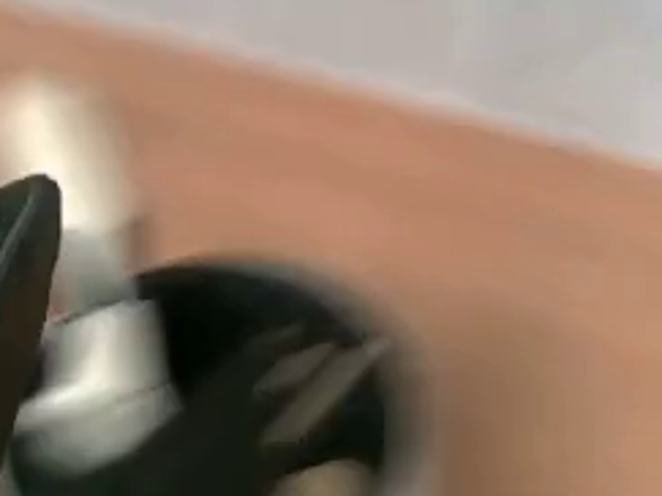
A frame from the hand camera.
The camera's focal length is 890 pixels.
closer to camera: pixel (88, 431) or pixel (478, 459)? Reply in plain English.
Pixel (88, 431), I think.

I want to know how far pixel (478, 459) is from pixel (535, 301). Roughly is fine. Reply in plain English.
Best guess: 5 inches.

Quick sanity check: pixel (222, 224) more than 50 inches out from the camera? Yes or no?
No.

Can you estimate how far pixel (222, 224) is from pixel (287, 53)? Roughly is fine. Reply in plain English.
roughly 8 inches

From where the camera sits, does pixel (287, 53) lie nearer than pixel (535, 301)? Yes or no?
No.

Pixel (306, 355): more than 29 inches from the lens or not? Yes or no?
No.

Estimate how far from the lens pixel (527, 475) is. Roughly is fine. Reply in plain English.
Roughly 19 inches.

